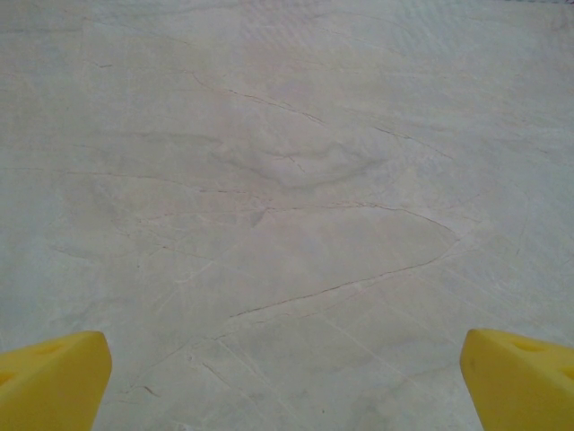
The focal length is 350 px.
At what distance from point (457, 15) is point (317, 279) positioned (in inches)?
12.21

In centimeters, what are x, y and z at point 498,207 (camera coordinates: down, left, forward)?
(-0.5, -11.7, 18.9)

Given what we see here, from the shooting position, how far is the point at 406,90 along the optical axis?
0.824 feet

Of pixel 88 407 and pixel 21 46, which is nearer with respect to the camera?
pixel 88 407

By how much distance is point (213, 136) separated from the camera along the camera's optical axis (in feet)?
0.704

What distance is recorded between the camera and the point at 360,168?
0.666 ft

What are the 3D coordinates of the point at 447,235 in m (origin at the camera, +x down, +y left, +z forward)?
(0.010, -0.084, 0.177)

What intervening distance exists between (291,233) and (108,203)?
9.6cm

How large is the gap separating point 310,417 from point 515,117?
23.2 cm

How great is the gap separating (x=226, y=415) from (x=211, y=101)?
187 millimetres

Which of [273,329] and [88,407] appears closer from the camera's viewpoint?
[88,407]

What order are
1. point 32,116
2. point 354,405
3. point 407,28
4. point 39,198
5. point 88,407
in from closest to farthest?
point 88,407
point 354,405
point 39,198
point 32,116
point 407,28

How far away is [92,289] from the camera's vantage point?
154 millimetres

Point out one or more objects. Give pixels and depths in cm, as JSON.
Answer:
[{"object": "marbled table", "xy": [287, 180], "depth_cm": 19.6}]

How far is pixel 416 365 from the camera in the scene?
14.0 centimetres

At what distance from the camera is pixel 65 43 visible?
10.73 inches

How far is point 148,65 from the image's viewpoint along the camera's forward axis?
0.259 m

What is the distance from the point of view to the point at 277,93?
0.243 m
